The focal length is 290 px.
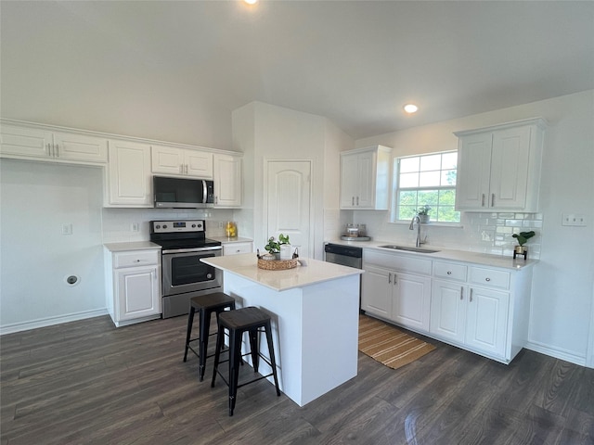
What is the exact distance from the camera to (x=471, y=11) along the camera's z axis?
7.24 ft

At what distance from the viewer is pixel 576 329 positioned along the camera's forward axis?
2.73 meters

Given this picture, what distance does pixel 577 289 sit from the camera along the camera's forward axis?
107 inches

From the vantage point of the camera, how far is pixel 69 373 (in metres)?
2.44

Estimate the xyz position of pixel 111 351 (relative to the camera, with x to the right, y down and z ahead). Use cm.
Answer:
(-176, 123, 279)

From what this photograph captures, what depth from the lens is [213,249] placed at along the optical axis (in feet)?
12.7

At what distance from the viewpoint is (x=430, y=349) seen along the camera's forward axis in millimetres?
2934

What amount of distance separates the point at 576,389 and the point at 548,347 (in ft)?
2.06

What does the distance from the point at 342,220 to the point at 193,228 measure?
7.38 ft

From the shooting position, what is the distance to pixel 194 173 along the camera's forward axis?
13.0ft

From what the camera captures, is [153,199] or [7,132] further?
[153,199]

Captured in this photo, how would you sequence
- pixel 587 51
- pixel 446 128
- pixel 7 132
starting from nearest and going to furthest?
pixel 587 51, pixel 7 132, pixel 446 128

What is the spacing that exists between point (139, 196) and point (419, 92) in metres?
3.48

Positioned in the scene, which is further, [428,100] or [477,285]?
[428,100]

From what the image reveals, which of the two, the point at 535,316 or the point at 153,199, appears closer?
the point at 535,316

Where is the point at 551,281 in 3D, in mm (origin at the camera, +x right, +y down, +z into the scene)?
(2489, 576, 2859)

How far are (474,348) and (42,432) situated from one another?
3.43 m

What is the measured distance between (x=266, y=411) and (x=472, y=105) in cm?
360

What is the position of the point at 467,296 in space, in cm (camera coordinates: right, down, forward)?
(165, 72, 284)

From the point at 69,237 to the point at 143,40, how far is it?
2393 millimetres

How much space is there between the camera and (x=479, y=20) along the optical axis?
2262 millimetres

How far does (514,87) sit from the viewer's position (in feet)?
9.27

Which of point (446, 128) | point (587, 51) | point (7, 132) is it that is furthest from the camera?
point (446, 128)
